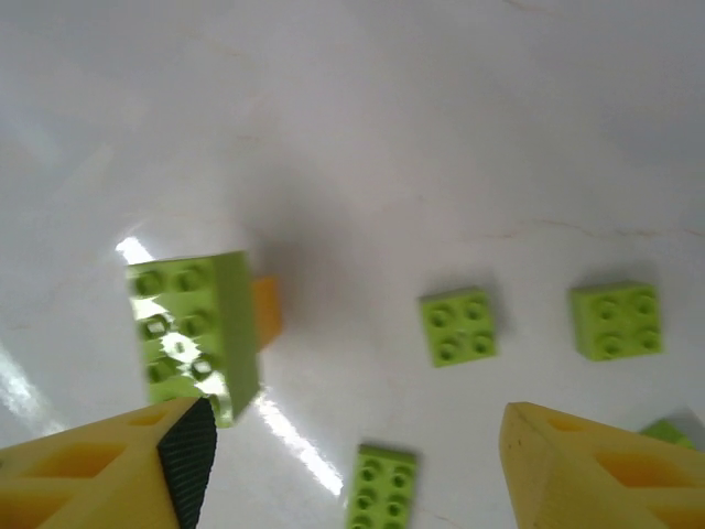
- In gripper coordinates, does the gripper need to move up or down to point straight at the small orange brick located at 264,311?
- down
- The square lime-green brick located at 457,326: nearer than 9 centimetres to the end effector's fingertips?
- no
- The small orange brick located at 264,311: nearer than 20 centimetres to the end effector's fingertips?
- yes
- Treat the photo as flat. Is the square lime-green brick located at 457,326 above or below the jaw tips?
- above
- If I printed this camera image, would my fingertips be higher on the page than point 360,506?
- yes
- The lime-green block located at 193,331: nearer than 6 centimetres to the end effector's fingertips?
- no
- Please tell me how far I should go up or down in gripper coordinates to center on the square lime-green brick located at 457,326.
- 4.4 centimetres down
